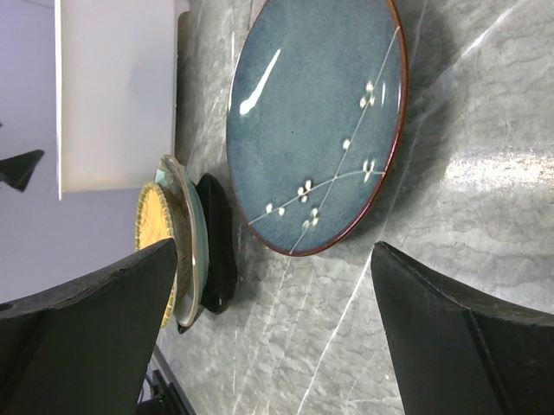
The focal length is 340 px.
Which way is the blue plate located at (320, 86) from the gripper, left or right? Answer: Right
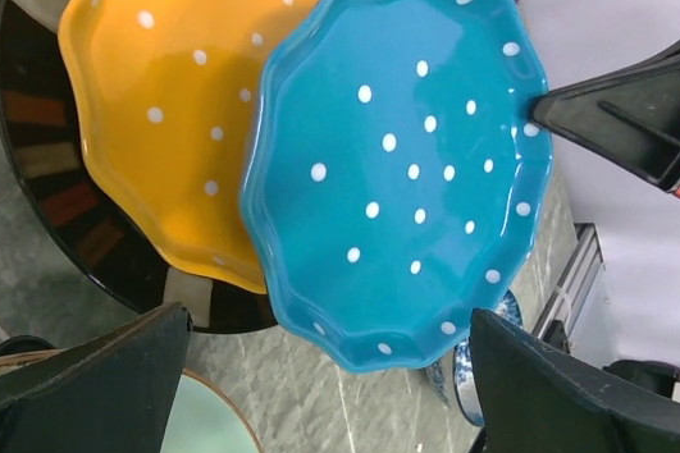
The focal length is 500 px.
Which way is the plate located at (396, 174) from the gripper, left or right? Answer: Right
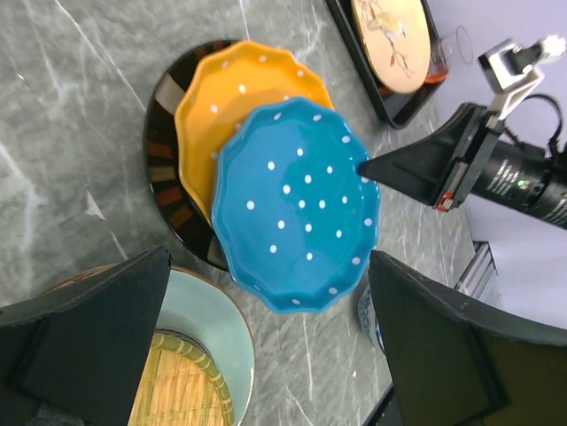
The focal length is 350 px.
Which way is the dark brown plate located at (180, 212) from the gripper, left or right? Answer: Left
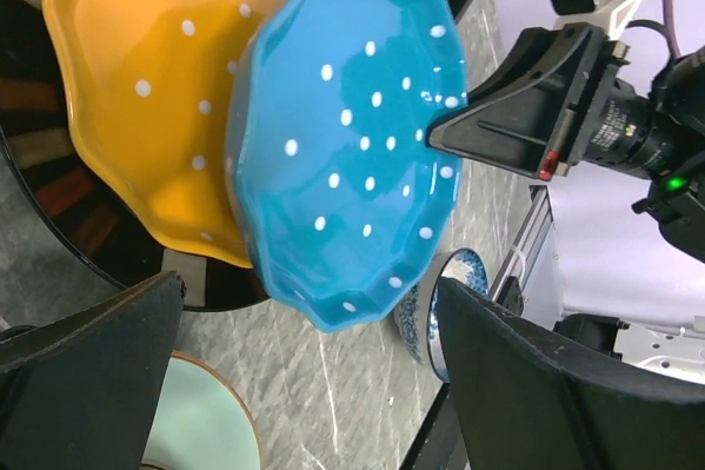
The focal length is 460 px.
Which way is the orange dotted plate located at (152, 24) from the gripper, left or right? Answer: Left
